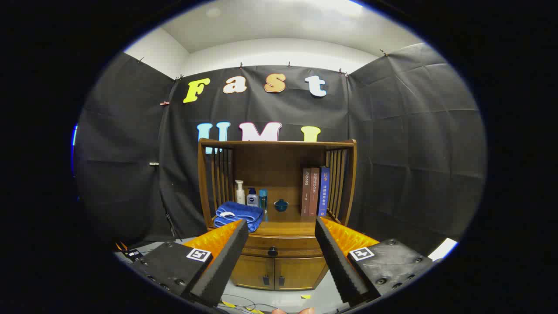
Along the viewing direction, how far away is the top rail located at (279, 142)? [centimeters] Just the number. 44.9
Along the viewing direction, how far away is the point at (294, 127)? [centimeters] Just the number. 110.7
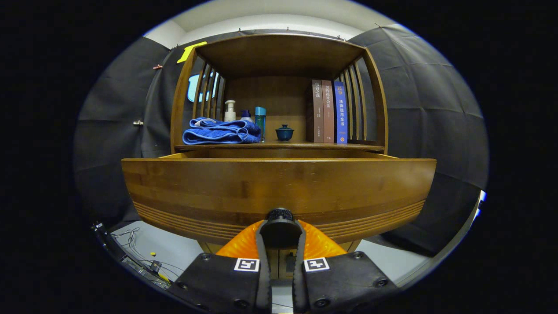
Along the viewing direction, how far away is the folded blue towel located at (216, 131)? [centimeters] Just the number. 30.6
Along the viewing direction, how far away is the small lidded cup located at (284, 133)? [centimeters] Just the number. 51.7
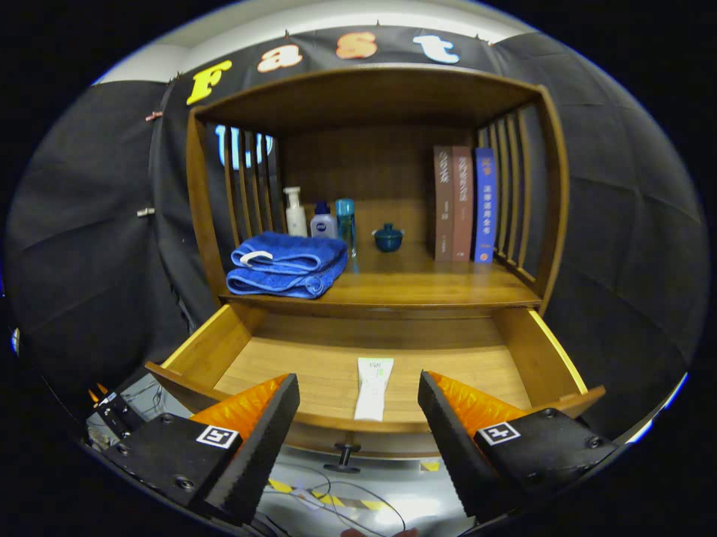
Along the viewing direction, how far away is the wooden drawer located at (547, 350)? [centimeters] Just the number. 23.1
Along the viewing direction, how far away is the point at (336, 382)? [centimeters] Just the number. 32.6
